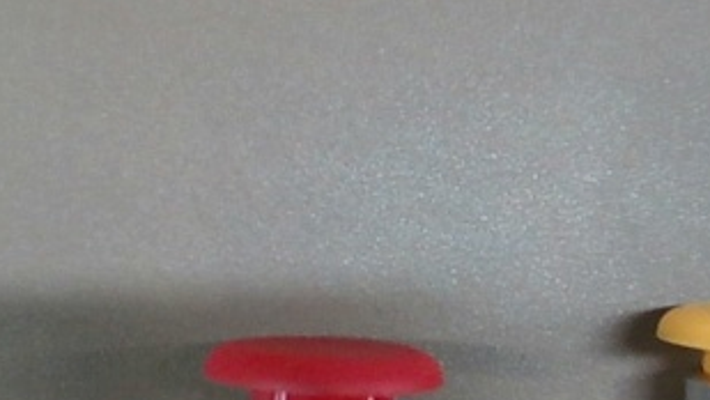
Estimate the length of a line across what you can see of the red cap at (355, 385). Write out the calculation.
Physical span ≈ 3.3 cm
Edge pixels: (230, 385), (440, 385)
Span in the image = 440 - 230 = 210 px
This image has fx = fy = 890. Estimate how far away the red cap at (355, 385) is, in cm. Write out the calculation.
Distance = focal length * physical span / span in the image = 890 * 3.3 / 210 = 14.0 cm
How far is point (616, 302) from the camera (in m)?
0.166
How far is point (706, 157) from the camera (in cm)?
16.8
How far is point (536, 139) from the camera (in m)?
0.166
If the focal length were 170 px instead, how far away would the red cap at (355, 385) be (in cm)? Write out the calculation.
Distance = focal length * physical span / span in the image = 170 * 3.3 / 210 = 2.7 cm
